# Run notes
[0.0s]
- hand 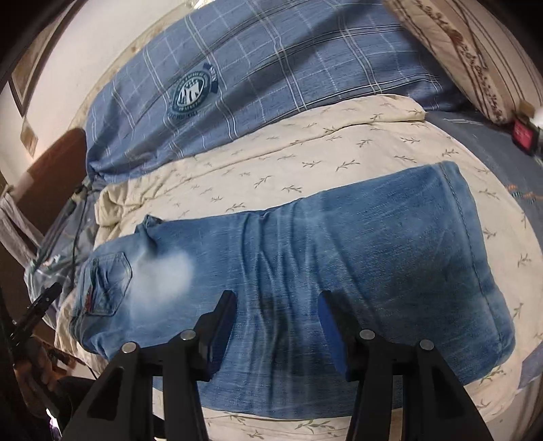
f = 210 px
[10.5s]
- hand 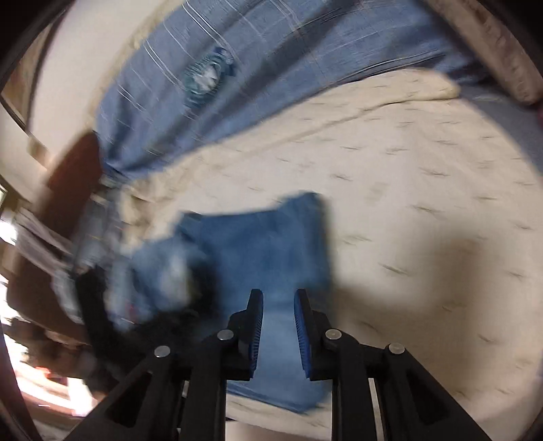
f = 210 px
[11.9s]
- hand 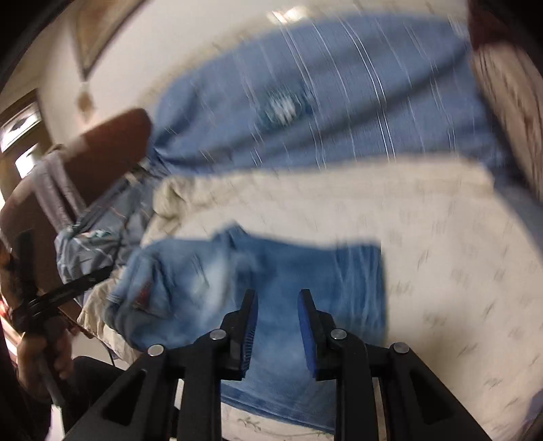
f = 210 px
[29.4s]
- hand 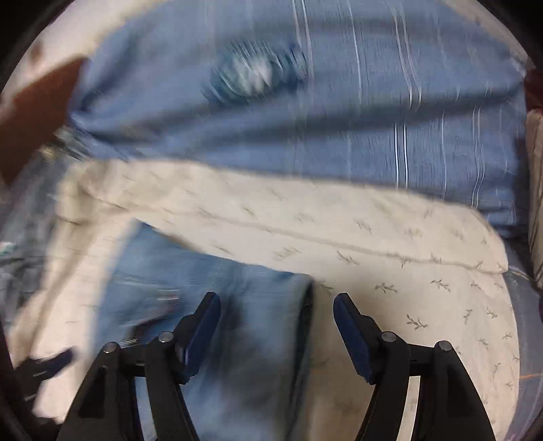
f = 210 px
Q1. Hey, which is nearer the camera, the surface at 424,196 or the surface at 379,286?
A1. The surface at 379,286.

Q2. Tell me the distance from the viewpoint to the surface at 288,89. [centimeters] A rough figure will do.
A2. 23 centimeters.

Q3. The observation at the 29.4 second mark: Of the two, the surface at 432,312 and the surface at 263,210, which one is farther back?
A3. The surface at 263,210.

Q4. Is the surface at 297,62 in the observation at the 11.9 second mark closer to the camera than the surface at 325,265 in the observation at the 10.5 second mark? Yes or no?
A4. No.

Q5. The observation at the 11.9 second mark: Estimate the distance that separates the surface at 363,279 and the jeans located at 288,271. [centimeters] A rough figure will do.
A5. 8 centimeters.

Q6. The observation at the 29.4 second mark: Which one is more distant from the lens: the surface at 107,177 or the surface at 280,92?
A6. The surface at 107,177.

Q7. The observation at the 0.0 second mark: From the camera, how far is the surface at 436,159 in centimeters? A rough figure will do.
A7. 17 centimeters.

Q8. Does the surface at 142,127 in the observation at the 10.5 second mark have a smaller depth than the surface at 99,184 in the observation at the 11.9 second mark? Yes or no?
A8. Yes.

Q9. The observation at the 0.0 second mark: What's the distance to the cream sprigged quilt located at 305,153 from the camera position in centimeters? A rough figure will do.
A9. 27 centimeters.

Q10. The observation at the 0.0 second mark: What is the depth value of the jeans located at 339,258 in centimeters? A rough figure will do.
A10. 14 centimeters.

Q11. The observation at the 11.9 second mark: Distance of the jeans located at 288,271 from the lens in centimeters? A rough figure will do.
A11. 23 centimeters.

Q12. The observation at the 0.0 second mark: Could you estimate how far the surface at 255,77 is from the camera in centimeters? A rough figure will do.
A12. 33 centimeters.

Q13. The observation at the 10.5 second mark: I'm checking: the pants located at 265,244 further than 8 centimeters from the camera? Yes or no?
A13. Yes.

